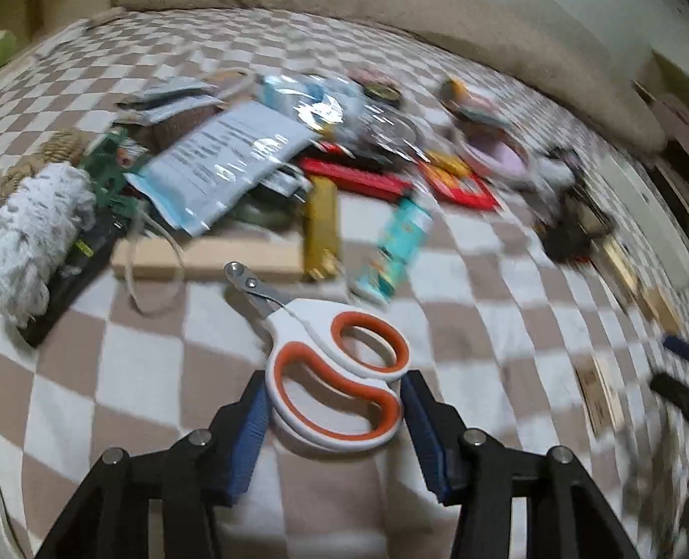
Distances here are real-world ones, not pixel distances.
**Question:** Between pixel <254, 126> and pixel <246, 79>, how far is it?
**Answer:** 110 mm.

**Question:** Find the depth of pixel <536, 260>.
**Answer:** 214 mm.

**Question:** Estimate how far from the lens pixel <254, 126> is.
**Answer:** 167 mm.

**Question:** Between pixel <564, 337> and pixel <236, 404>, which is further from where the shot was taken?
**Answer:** Pixel <564, 337>.

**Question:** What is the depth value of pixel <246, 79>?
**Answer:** 225 mm.

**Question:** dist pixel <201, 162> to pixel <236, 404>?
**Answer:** 130 mm.

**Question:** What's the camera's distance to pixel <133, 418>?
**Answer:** 93 mm.

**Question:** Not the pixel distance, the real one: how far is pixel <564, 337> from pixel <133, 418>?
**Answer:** 257 mm.

